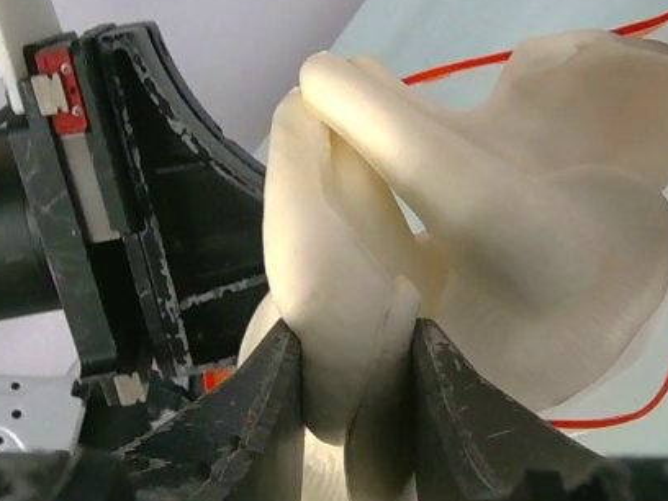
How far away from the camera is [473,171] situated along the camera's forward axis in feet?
0.468

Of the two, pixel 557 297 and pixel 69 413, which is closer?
pixel 557 297

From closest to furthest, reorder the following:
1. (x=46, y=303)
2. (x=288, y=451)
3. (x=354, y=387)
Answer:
(x=288, y=451) < (x=354, y=387) < (x=46, y=303)

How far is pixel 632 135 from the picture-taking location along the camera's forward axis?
0.595 feet

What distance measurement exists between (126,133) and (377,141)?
76 millimetres

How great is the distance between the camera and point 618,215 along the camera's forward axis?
154 mm

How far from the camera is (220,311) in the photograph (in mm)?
220

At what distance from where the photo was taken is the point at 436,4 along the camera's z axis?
24.78 inches

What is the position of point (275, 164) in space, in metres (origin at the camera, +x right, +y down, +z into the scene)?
(-0.012, -0.018, 0.146)

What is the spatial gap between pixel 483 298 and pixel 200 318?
10.1 centimetres

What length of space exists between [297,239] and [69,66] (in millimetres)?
81

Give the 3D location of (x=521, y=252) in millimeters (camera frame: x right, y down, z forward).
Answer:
(38, 1, 143)

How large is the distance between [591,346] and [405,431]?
0.163ft

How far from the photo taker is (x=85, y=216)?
0.185 m

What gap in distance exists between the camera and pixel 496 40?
55.8cm

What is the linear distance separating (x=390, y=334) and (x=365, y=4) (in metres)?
0.638

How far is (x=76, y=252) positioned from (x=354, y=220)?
0.273 ft

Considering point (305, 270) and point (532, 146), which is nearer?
point (305, 270)

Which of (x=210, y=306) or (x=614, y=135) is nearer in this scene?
(x=614, y=135)

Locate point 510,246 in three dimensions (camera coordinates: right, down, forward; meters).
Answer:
(0.036, -0.001, 0.142)

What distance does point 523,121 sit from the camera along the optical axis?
18.9 cm

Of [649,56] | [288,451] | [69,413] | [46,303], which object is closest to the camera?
[288,451]

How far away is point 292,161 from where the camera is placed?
0.144 meters
